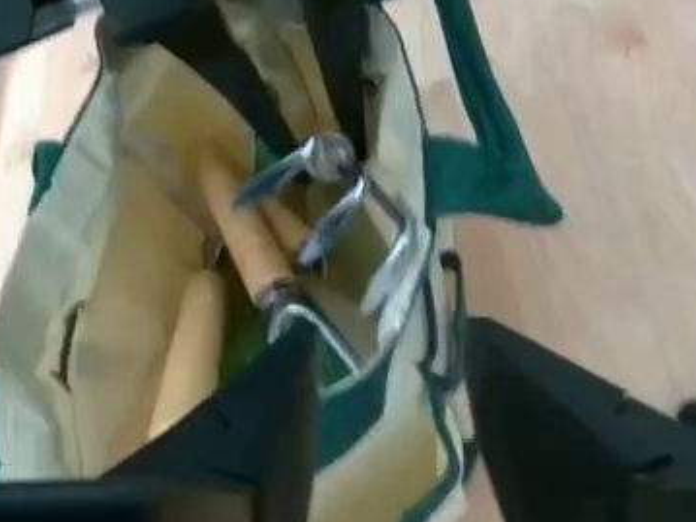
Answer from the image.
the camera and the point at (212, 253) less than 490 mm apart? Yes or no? Yes.
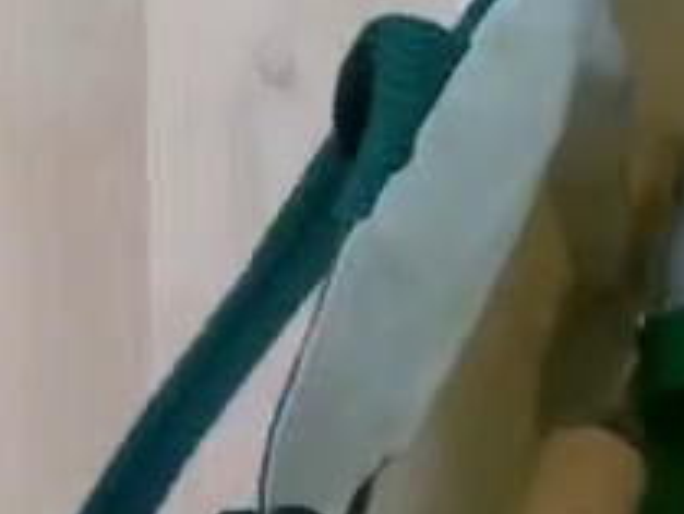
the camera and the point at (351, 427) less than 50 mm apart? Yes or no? No.
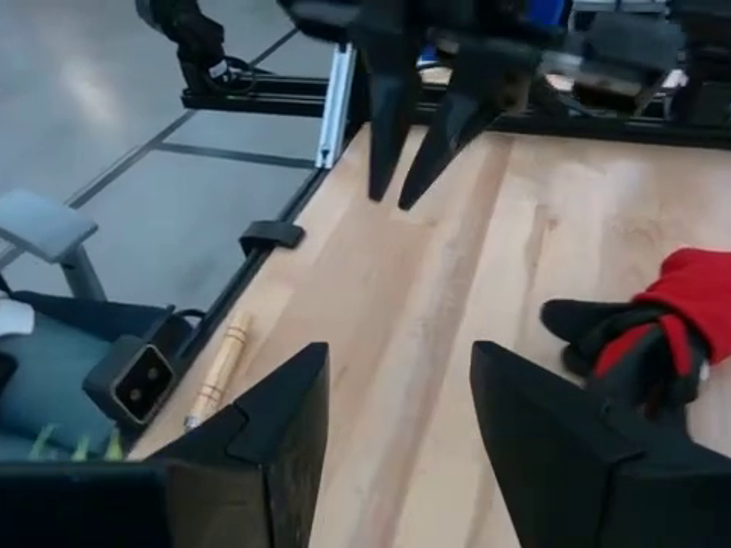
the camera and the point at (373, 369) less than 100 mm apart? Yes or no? No.
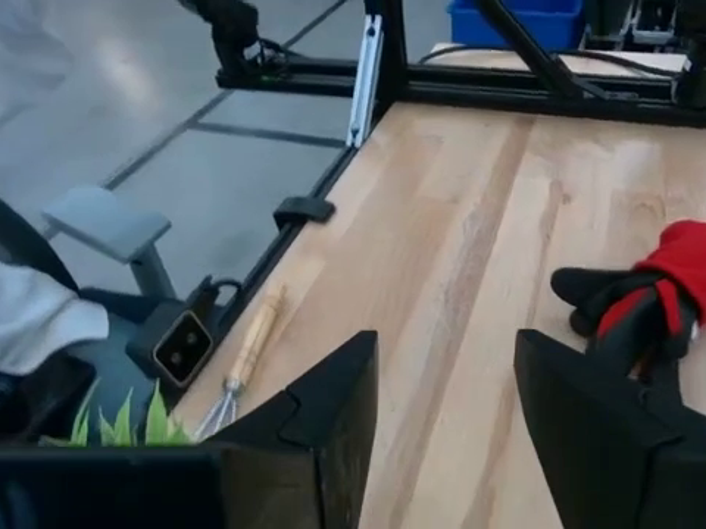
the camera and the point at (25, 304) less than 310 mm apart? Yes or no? No.
